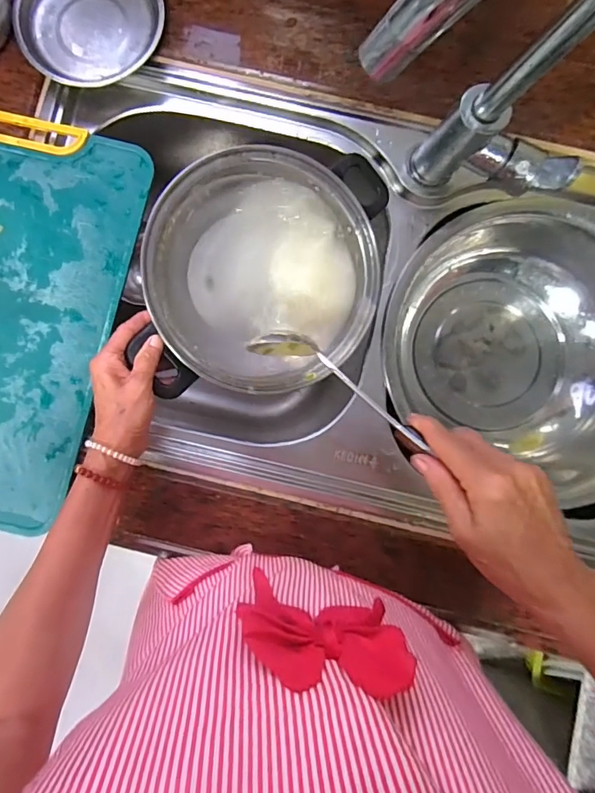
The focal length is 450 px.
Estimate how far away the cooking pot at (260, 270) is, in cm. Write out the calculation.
Edges: (260, 144), (260, 395)
Physical size ≈ 25.1 cm
Size in the image = 395 − 144 = 251 px
Distance from the camera = focal length × physical size / size in the image = 450 × 25.1 / 251 = 45.0 cm
